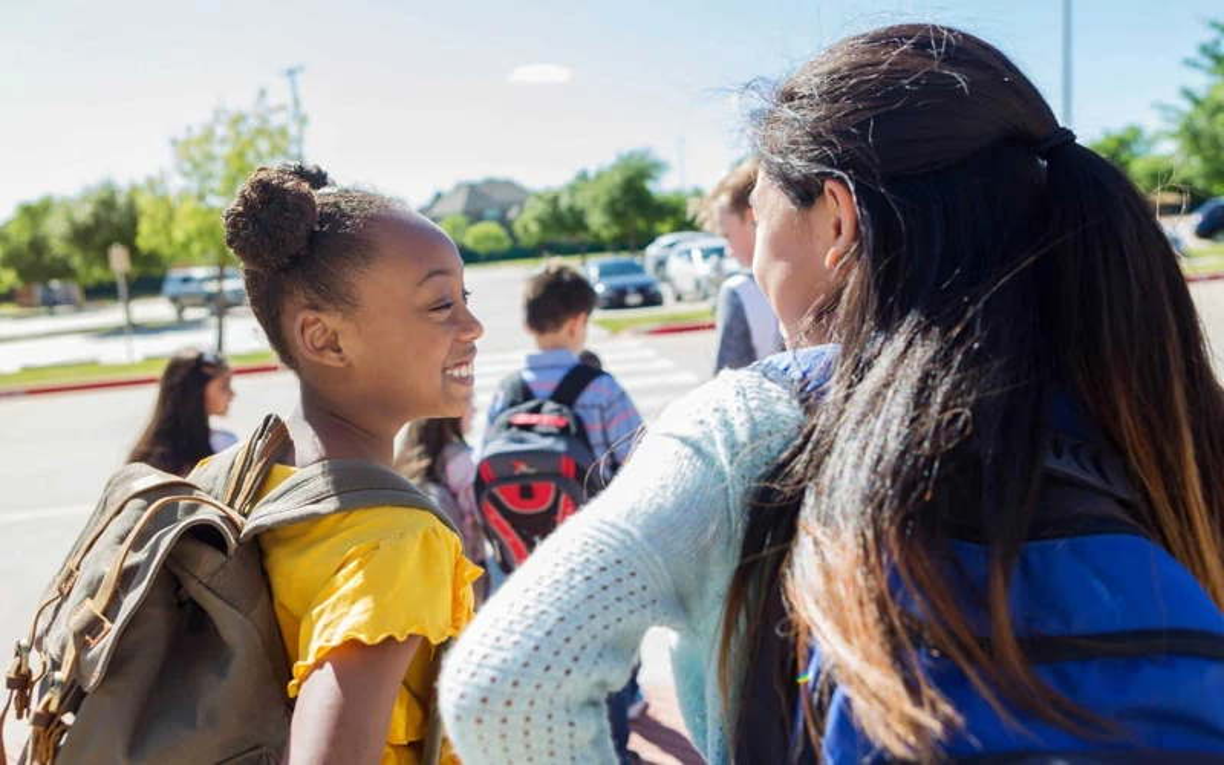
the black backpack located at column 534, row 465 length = 0.41m.
